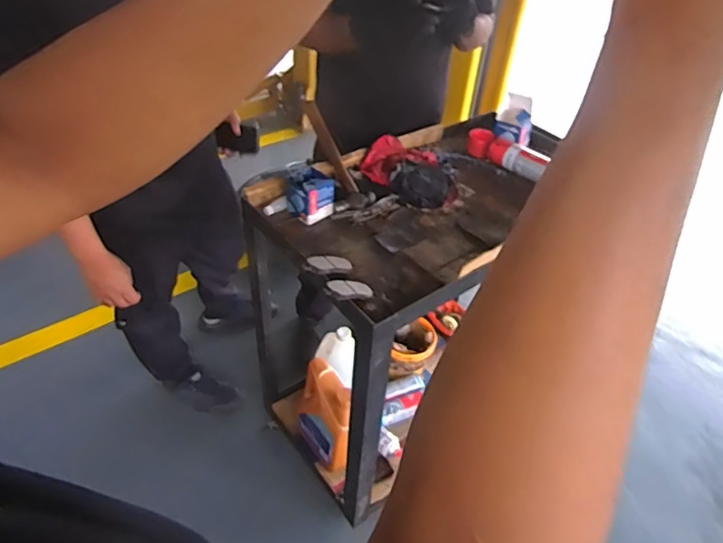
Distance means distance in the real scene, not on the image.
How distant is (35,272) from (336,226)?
4.210ft

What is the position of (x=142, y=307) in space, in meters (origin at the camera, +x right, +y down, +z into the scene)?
(-0.499, 0.082, 1.203)

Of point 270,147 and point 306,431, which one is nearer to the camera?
point 306,431

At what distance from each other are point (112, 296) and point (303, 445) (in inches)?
26.80

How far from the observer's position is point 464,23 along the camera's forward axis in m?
1.104

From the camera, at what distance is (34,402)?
164.8cm

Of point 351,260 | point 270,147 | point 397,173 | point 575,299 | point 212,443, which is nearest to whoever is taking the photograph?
point 575,299

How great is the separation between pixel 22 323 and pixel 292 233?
1268 mm

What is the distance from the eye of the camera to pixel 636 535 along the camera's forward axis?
1.518 meters

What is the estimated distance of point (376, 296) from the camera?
948 mm

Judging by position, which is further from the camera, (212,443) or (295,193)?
(212,443)

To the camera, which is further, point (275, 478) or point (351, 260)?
point (275, 478)

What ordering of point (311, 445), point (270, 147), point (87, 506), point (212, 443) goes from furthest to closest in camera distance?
point (270, 147)
point (212, 443)
point (311, 445)
point (87, 506)

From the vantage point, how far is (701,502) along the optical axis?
59.83 inches

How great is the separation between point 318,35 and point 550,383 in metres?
1.151

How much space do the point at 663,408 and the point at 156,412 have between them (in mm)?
1606

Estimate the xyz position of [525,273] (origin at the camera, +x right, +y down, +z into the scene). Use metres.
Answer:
(0.066, 0.001, 0.214)

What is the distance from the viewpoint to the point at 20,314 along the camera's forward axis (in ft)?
5.929

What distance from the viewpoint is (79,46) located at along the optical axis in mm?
294

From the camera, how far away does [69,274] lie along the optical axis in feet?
6.053

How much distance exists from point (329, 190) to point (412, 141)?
325 mm

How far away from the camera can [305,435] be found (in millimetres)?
1458

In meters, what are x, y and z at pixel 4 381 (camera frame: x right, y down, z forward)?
(-1.125, 0.346, 1.667)
